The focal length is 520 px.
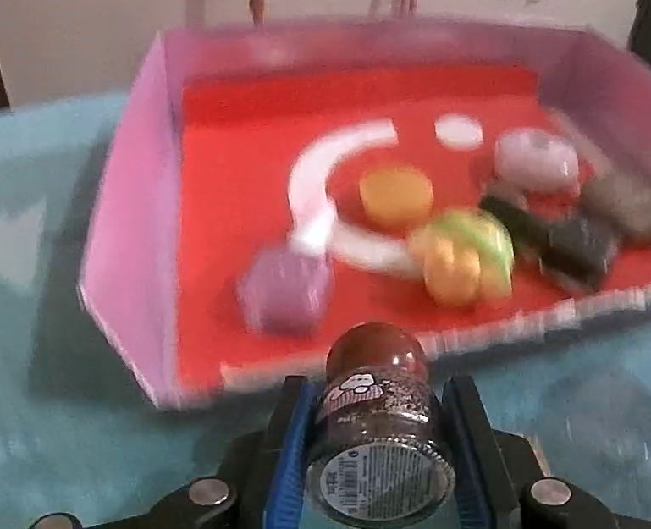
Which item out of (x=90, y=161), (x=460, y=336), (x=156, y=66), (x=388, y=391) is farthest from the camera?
(x=90, y=161)

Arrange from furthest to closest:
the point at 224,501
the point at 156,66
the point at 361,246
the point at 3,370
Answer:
the point at 156,66 → the point at 361,246 → the point at 3,370 → the point at 224,501

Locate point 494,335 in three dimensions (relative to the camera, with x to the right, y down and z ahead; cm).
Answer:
(5.7, 2.4, 17.0)

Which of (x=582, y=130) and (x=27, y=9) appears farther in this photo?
(x=27, y=9)

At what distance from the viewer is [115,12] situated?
1.093 m

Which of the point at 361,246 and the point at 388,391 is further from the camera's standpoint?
the point at 361,246

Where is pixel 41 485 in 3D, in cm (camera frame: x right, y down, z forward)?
(-11.0, 8.3, 16.6)

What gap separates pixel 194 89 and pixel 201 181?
0.069m

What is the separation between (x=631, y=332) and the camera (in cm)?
21.5

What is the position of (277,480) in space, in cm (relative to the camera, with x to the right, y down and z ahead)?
(-0.9, 3.6, 8.2)

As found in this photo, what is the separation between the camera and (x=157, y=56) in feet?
0.930

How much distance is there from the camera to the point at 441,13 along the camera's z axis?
121.9cm

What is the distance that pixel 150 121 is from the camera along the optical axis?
262mm

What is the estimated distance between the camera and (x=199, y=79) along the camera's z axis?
12.46 inches

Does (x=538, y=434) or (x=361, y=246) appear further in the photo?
(x=361, y=246)

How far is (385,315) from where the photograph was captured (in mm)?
223

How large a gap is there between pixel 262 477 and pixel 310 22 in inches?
11.49

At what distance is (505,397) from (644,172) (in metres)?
0.213

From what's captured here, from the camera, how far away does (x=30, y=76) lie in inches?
45.53

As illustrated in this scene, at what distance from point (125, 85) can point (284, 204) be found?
1166 mm

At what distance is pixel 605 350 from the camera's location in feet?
0.686

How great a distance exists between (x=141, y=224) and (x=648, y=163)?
12.22 inches
